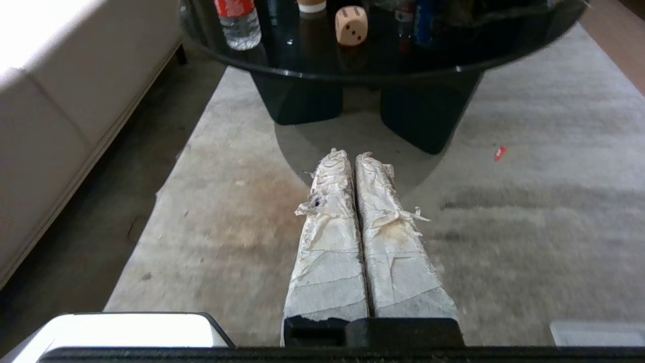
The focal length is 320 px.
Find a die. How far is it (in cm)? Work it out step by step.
Pixel: (350, 14)
Opposite edges: (335, 26), (368, 26)
Size in the image = 368 - 335 = 33 px
Physical size ≈ 5.6 cm
Distance = focal length * physical size / size in the image = 320 * 5.6 / 33 = 54.3 cm
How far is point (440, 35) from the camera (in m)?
0.592
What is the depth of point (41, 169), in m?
0.718
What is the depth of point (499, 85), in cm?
116.3
